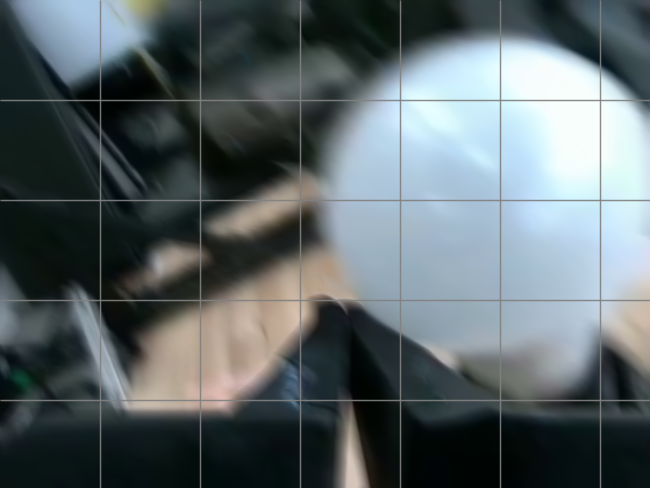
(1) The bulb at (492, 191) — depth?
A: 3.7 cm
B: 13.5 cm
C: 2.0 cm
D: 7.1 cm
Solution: D
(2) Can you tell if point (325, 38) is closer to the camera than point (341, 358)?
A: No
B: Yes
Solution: A
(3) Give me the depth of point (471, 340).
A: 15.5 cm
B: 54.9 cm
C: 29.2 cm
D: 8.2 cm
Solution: D
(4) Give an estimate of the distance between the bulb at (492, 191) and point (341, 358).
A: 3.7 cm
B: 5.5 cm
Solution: A
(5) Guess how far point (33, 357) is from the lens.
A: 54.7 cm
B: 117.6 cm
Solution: A
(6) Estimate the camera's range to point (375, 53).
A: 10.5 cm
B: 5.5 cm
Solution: A
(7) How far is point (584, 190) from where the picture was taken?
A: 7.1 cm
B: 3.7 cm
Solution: A
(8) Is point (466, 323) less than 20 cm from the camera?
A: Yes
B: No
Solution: A
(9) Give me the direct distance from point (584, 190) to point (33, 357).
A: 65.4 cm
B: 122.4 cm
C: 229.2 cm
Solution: A
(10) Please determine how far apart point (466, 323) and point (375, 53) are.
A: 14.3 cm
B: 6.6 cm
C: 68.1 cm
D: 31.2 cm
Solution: B
